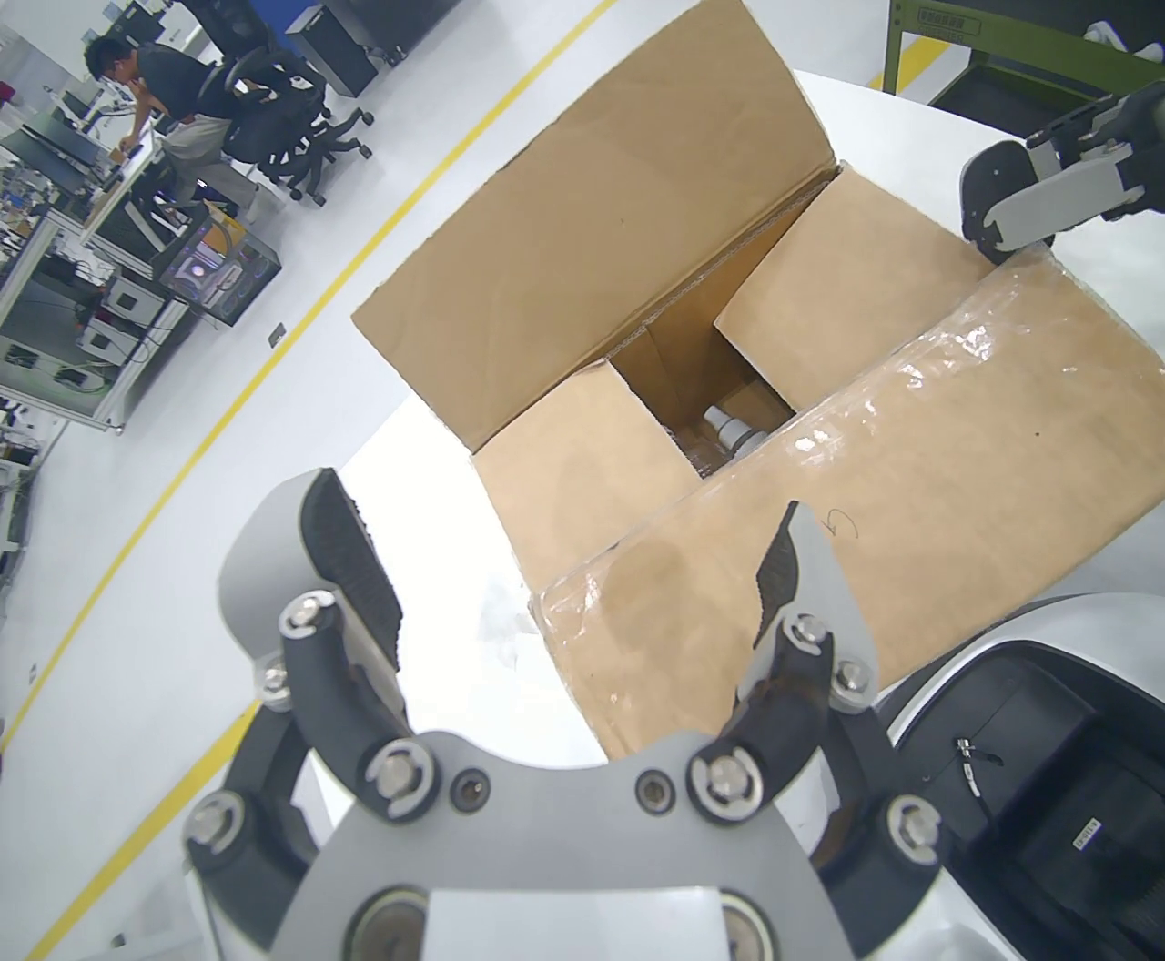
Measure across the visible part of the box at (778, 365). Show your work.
Actual size ≈ 31.3 cm
Opposite edges: (518, 561), (952, 236)
Apparent size = √((952 − 518)² + (561 − 236)²) = 542 px
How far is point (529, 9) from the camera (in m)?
2.11
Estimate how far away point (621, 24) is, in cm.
173.4
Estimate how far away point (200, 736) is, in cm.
145.8
